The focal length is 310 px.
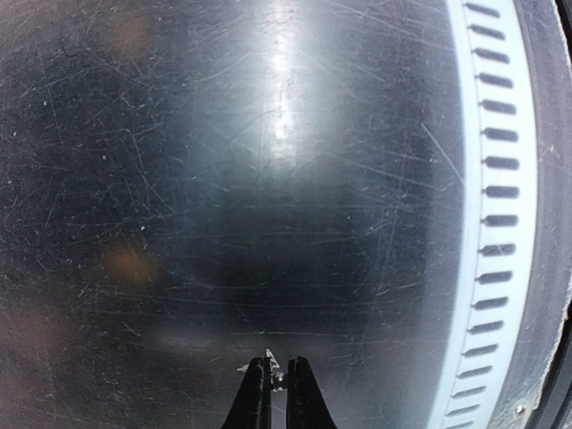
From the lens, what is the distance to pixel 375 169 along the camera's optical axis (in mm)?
93

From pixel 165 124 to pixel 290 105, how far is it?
0.041m

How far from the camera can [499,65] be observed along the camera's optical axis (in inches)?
3.47

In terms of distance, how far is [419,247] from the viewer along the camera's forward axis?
0.095 metres

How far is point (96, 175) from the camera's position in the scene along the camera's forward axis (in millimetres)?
94

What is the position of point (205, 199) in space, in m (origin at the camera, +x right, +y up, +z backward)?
(-0.023, 0.005, -0.094)

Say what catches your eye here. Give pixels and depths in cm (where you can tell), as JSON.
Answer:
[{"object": "scratched clear panel", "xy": [179, 179]}, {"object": "slotted white strip", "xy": [496, 223], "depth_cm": 9.4}]

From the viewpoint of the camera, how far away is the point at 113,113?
0.092 meters

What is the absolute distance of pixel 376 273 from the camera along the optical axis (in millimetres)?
96

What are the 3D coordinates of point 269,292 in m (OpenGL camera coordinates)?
(-0.003, -0.025, -0.097)

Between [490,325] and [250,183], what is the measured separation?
10.8 centimetres

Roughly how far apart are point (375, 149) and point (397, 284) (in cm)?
4.5

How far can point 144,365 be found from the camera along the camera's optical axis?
10.0 cm

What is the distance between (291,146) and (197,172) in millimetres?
31

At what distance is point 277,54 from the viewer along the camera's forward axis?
9.0 cm
